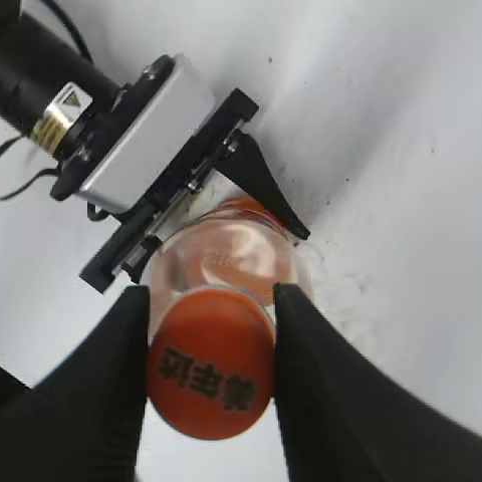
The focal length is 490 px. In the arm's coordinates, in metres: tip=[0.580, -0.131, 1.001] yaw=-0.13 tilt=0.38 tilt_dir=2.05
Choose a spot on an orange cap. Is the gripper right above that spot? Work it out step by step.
Orange cap: at (210, 362)
Going straight down, the gripper lands at: (213, 325)
Offset right in the image ≈ 0.004 m
Offset up in the image ≈ 0.000 m
Image right, in the arm's axes = (cos(yaw), sin(yaw)) = (cos(-0.13), sin(-0.13)) = (0.992, -0.130)
Image up, in the arm's axes = (-sin(yaw), cos(yaw)) = (0.130, 0.992)
Move = offset right × image right + offset up × image up = 0.004 × (0.992, -0.130) + 0.000 × (0.130, 0.992) = (0.004, -0.001) m
Goal = tip + move = (0.580, -0.131) + (0.004, -0.001) = (0.584, -0.132) m
Distance to move = √(0.004² + (-0.001)²) = 0.004 m
Lined up (within 0.02 m)? 0.004 < 0.02, so yes
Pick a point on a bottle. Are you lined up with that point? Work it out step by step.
Bottle: at (203, 402)
Going straight down, the gripper lands at: (213, 325)
Offset right in the image ≈ 0.003 m
Offset up in the image ≈ -0.008 m
Image right, in the arm's axes = (cos(yaw), sin(yaw)) = (cos(-0.13), sin(-0.13)) = (0.992, -0.130)
Image up, in the arm's axes = (-sin(yaw), cos(yaw)) = (0.130, 0.992)
Move = offset right × image right + offset up × image up = 0.003 × (0.992, -0.130) + (-0.008) × (0.130, 0.992) = (0.002, -0.008) m
Goal = tip + move = (0.580, -0.131) + (0.002, -0.008) = (0.582, -0.139) m
Distance to move = √(0.002² + (-0.008)²) = 0.008 m
Lined up (within 0.02 m)? 0.008 < 0.02, so yes
